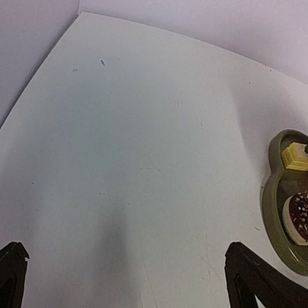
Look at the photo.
(1) Distance the end effector must still advance to come level with the olive-green three-tier stand seen at (269, 207)? Answer in a sentence.
Solution: The olive-green three-tier stand seen at (269, 207) is 12.3 centimeters ahead.
(2) Work out how far left or right the olive-green three-tier stand seen at (269, 207) is from the claw. Answer in a sentence.
Solution: It's 17.3 centimeters right.
